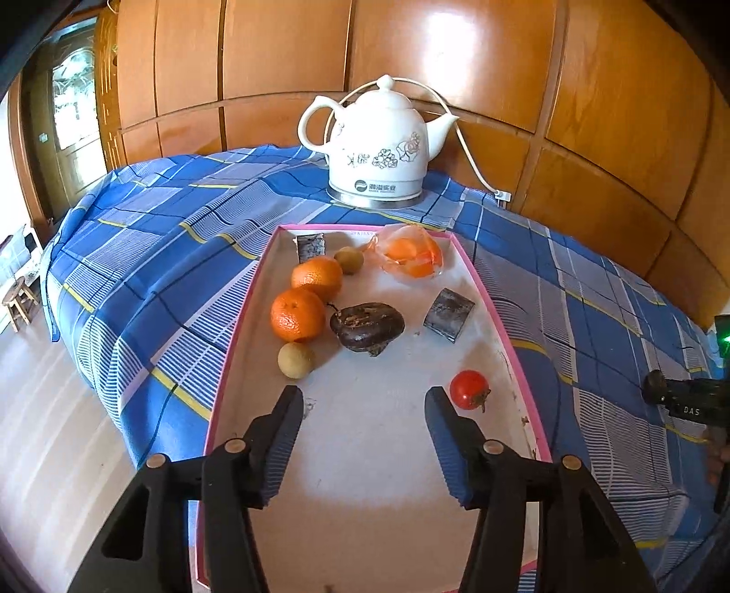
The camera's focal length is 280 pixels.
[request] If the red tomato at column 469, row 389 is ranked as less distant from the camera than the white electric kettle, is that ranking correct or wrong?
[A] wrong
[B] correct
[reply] [B] correct
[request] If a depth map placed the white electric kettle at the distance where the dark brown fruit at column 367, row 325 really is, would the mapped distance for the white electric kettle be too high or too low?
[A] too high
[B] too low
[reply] [B] too low
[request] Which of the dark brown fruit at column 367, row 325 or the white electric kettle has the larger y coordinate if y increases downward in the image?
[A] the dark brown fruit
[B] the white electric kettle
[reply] [A] the dark brown fruit
